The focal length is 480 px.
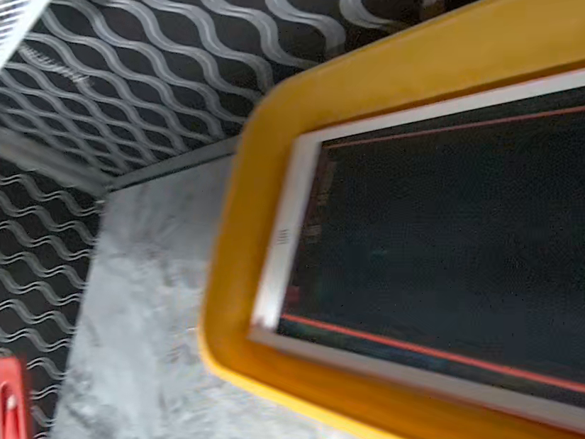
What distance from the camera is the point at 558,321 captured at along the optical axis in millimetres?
312

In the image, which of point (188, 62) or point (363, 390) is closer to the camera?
point (363, 390)

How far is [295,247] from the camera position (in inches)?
17.68

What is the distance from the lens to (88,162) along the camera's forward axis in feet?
2.627

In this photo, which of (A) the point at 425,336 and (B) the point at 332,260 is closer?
(A) the point at 425,336

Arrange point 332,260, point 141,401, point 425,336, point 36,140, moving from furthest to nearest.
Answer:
point 36,140 > point 141,401 > point 332,260 > point 425,336

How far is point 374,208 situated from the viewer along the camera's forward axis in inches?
16.02

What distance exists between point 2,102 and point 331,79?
0.491m

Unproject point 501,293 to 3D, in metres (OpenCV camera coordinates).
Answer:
(0.113, 0.043, 0.333)

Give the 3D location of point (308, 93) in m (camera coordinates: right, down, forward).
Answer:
(0.007, -0.100, 0.459)

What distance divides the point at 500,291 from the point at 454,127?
109 millimetres

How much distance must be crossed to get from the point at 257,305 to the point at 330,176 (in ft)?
0.406

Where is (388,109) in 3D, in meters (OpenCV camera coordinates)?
(0.067, -0.079, 0.439)

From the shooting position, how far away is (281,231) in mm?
467

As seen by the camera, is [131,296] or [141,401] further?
[131,296]

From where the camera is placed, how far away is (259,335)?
1.451ft

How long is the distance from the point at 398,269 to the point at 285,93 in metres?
0.181

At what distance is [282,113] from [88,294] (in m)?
0.475

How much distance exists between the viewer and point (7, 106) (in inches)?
25.35

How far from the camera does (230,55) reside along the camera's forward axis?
491 millimetres

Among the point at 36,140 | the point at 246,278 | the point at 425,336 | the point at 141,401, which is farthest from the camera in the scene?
the point at 36,140

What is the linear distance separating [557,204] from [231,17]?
27.6cm

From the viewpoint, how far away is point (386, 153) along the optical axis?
417mm
